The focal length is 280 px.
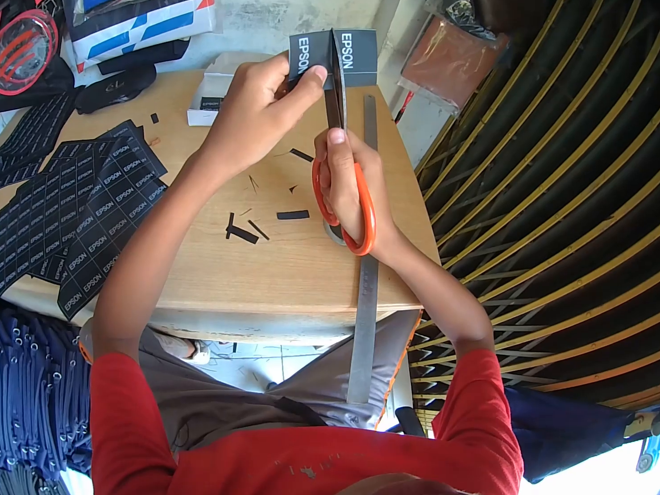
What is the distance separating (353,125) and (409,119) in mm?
411

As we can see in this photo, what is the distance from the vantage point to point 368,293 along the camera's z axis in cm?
34.9

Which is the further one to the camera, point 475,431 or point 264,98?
point 475,431

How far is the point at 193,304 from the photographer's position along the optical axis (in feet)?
0.971

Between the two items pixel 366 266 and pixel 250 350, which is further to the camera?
pixel 250 350

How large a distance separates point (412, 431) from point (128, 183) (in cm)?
67.3

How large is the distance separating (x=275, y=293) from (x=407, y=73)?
0.589 meters

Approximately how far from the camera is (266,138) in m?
0.194

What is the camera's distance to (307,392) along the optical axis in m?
0.470

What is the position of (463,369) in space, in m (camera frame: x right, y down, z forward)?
(0.173, 0.153, 0.295)

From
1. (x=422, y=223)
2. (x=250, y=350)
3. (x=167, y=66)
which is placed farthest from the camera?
(x=250, y=350)

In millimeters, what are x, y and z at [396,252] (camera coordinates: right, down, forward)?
(69, 5, 278)

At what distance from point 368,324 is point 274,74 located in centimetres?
28.5

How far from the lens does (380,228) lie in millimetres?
259

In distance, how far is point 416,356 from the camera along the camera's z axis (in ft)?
3.481

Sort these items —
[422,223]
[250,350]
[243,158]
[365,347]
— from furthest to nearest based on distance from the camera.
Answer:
[250,350]
[422,223]
[365,347]
[243,158]

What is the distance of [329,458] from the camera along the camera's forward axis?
10.12 inches

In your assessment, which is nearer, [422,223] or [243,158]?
[243,158]

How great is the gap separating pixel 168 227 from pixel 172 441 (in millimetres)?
391

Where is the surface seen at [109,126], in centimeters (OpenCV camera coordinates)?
(-44.0, -25.3, 38.1)

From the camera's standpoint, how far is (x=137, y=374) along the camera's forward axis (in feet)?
0.674

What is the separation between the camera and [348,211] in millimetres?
237

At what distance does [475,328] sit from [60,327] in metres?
1.171
